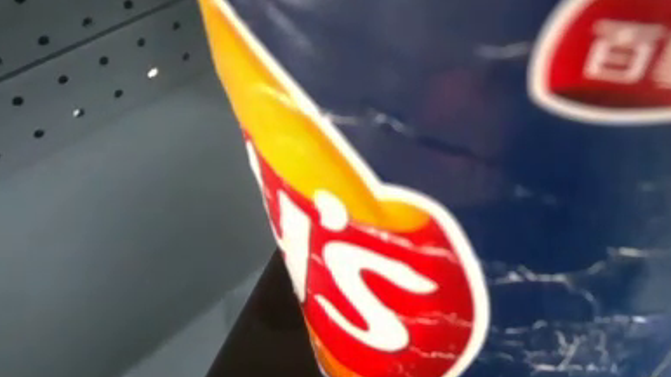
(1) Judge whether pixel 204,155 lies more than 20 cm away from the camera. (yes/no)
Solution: yes
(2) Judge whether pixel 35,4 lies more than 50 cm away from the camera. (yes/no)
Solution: no
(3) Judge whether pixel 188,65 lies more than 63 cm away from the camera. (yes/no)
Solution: no
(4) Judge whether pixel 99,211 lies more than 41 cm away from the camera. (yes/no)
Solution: no
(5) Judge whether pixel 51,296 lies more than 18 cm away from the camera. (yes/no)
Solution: yes
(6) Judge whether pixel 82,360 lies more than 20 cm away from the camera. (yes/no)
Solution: yes
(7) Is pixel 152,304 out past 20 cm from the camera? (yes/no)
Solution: yes
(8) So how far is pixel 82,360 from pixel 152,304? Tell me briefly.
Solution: 3.6 cm or so.
